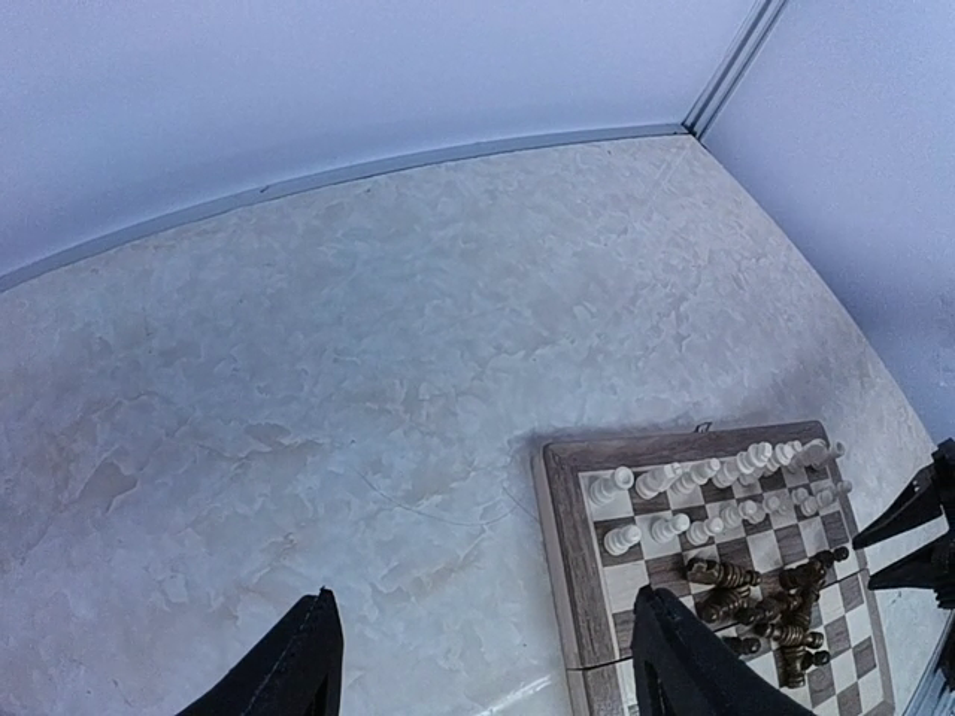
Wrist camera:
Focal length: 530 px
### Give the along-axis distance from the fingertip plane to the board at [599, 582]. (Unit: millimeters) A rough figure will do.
140 millimetres

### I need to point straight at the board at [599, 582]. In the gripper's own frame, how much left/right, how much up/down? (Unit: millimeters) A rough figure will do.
right by 71 millimetres; down by 160 millimetres

